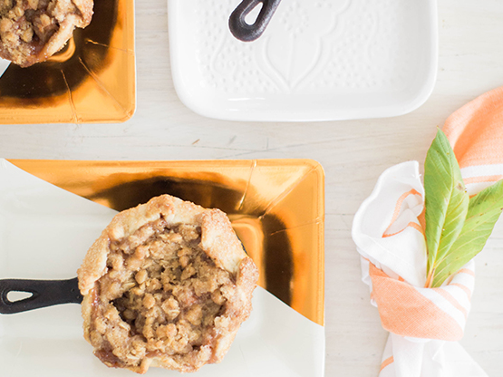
<question>Less than 60 centimeters from the camera: is that where the golden pie crust located at column 166, row 287 is? Reply YES or NO.</question>
<answer>YES.</answer>
<question>Could you estimate how far the green sage leaf located at column 442, row 201 is from the camera?</question>
<answer>~40.4 centimeters.</answer>
<question>need distance the white ceramic tray located at column 316, row 11 to the golden pie crust located at column 166, row 287</question>
<answer>~20.0 centimeters.</answer>
<question>distance from camera to the white ceramic tray located at column 316, row 11?</question>
<answer>~44.0 centimeters.</answer>
<question>Calculate the distance from the spot at column 253, row 239 to the green sage leaf located at column 442, row 201.</question>
<answer>~12.1 centimeters.</answer>
<question>For this image, determine the depth of the spot at column 77, row 88.</question>
<answer>~42.4 centimeters.</answer>
<question>What's the distance from my viewpoint to the spot at column 107, row 147?</question>
<answer>~44.4 centimeters.</answer>
